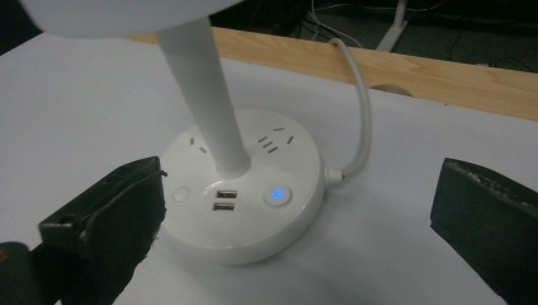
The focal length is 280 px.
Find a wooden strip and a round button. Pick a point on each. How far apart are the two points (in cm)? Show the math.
Wooden strip: at (494, 90), depth ≈ 26.6 cm
Round button: at (277, 196), depth ≈ 16.3 cm
Gap in the image plane ≈ 23.1 cm
Depth gap = 26.6 - 16.3 = 10.3 cm
Total distance = sqrt(gap in the image plane^2 + depth gap^2) = sqrt(23.1^2 + 10.3^2) = 25.3 cm
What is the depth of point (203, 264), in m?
0.175
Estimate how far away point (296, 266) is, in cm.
16.7
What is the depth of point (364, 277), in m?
0.157
